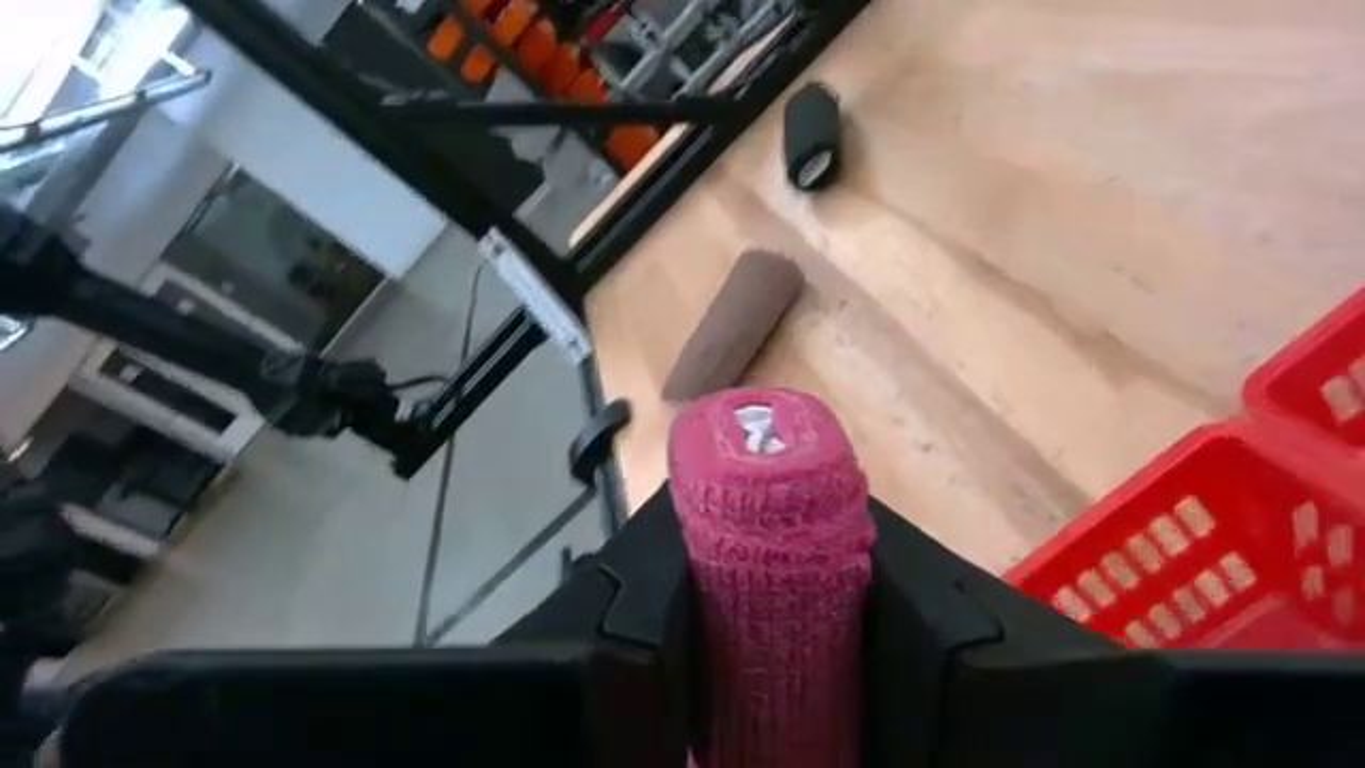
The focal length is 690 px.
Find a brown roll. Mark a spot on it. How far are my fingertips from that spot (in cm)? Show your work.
Where the fingertips would meet: pixel (753, 505), depth ≈ 10.9 cm
Brown roll: pixel (764, 280), depth ≈ 40.2 cm
Ahead = object depth − fingertip depth = 40.2 − 10.9 = 29.3 cm
Right of the fingertips ≈ 3.5 cm
Down from the fingertips ≈ -8.1 cm
Total distance = √(ahead² + right² + down²) = √(29.3² + 3.5² + (-8.1)²) = 30.6 cm
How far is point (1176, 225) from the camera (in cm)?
25.8
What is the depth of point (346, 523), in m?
3.67
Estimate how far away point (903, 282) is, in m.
0.35
